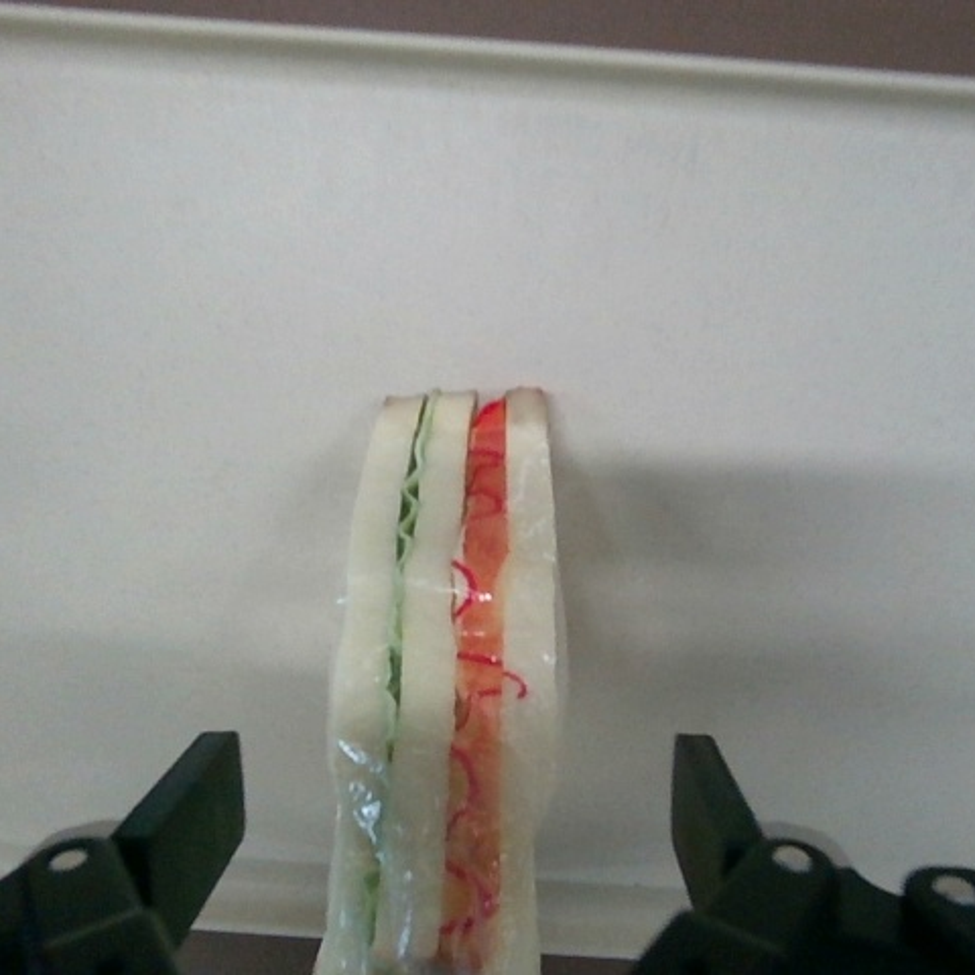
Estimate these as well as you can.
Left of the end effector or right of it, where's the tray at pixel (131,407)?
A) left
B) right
A
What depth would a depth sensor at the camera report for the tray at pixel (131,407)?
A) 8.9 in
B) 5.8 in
A
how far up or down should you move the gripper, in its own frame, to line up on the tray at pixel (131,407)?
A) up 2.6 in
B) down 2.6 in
A
